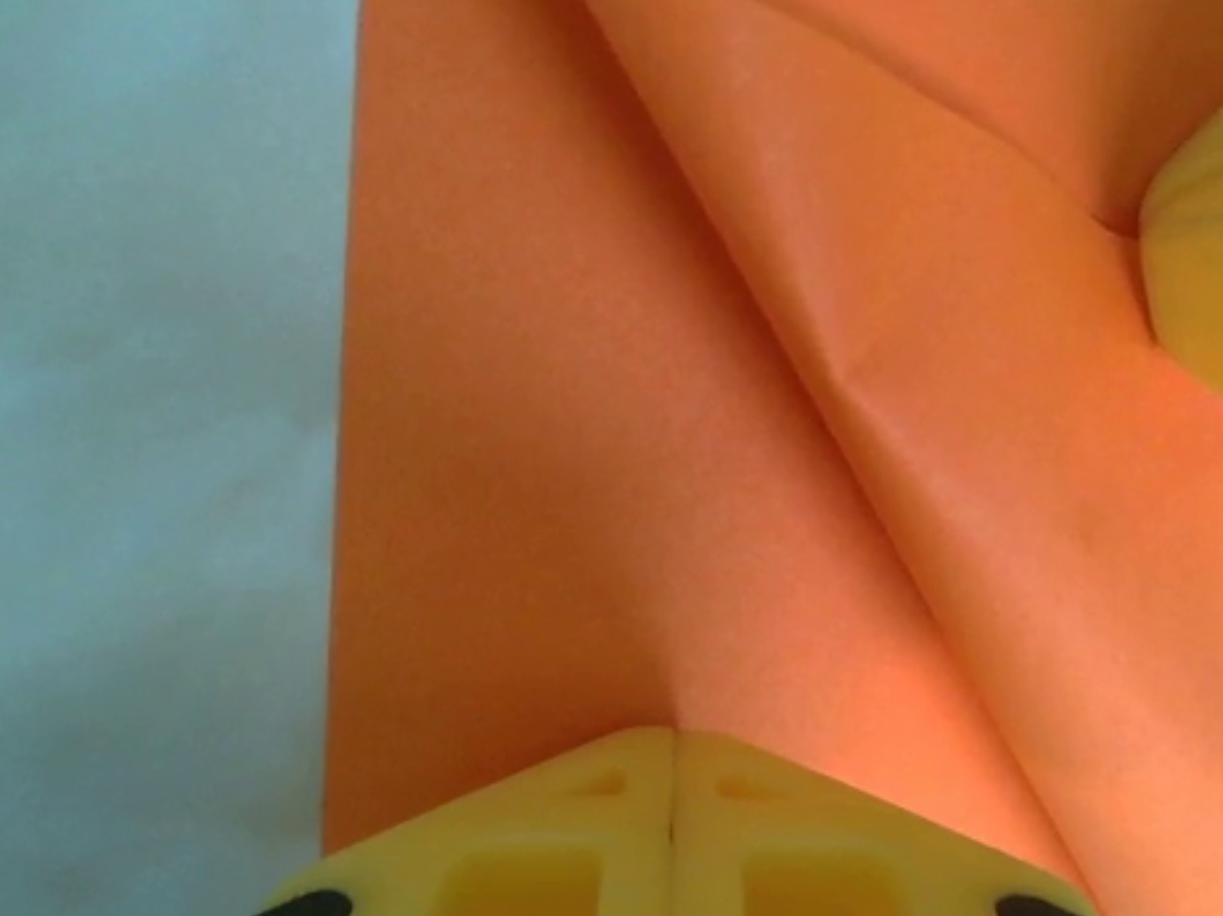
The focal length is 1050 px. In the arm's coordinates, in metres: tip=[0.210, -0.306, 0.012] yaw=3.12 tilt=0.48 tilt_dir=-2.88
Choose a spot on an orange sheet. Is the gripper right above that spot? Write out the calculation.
Orange sheet: pixel (769, 422)
Where the gripper would land: (669, 776)
Offset right in the picture: about 0.008 m
Offset up in the picture: about 0.033 m
Picture right, in the arm's axes = (cos(yaw), sin(yaw)) = (cos(3.12), sin(3.12)) = (-1.000, 0.022)
Picture up, in the arm's axes = (-sin(yaw), cos(yaw)) = (-0.022, -1.000)
Move = offset right * picture right + offset up * picture up = 0.008 * (-1.000, 0.022) + 0.033 * (-0.022, -1.000) = (-0.009, -0.033) m
Goal = tip + move = (0.210, -0.306) + (-0.009, -0.033) = (0.201, -0.339) m
Length of the move = sqrt((-0.009)^2 + (-0.033)^2) = 0.034 m
Lined up (within 0.02 m)? 0.034 >= 0.02, so no
